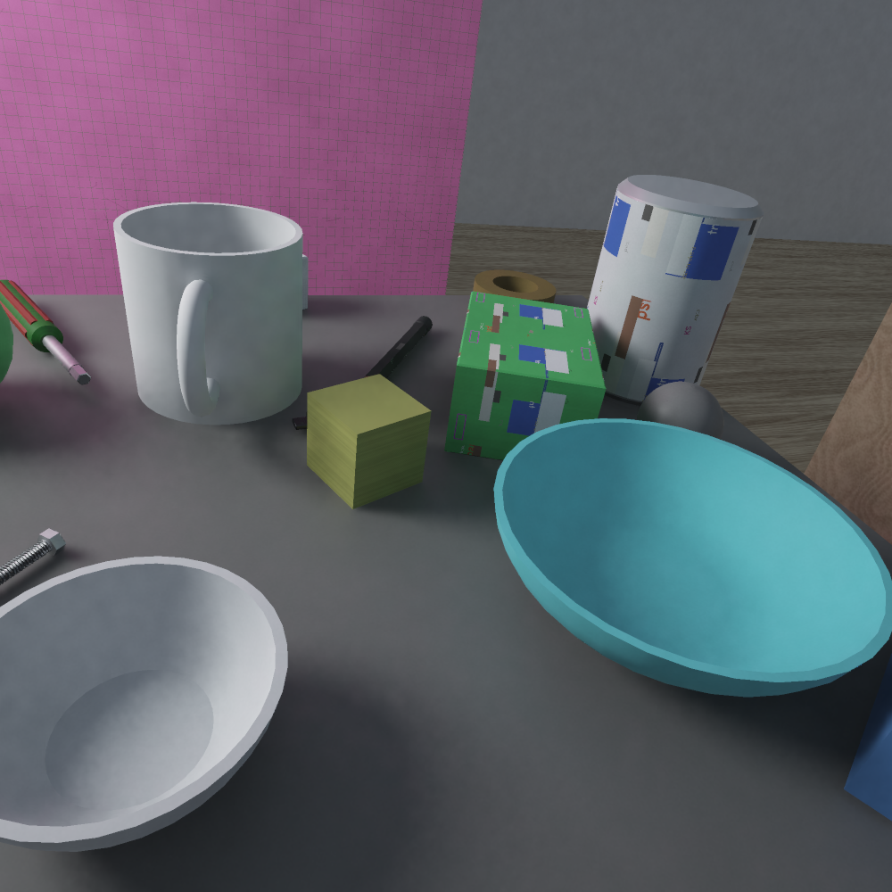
1. Is the mug located at x=235, y=315 less than 40cm from the camera? Reply YES or NO.
YES
2. At what distance from the camera does the can located at x=666, y=280 appear?
33.1cm
3. What's the range from the camera to the bowl located at x=129, y=697?
18.2cm
